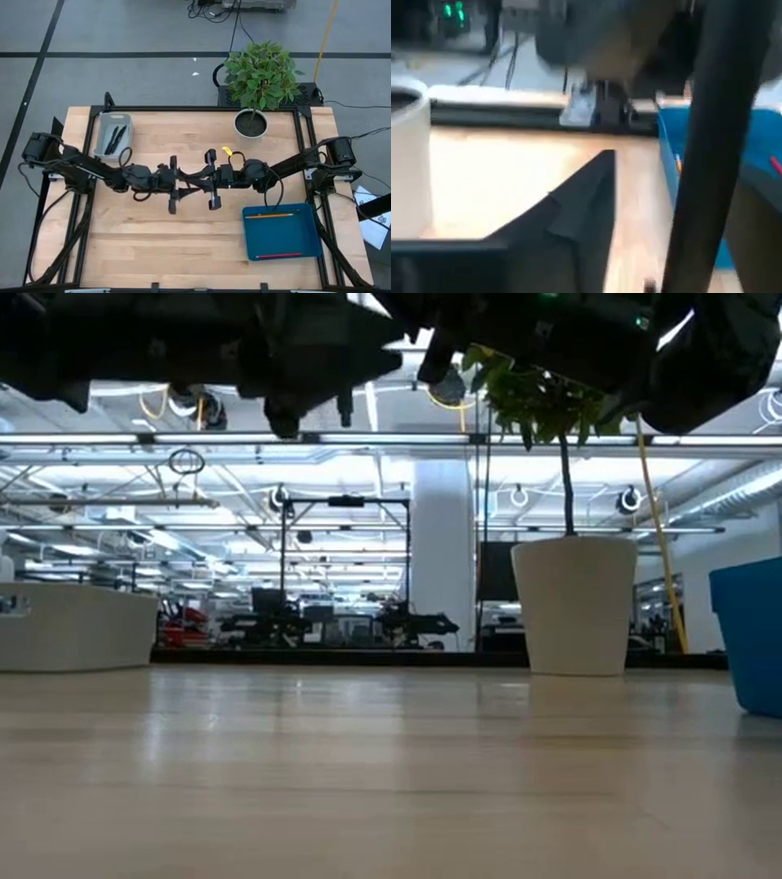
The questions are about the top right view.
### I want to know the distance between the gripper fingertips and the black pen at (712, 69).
2.4 in

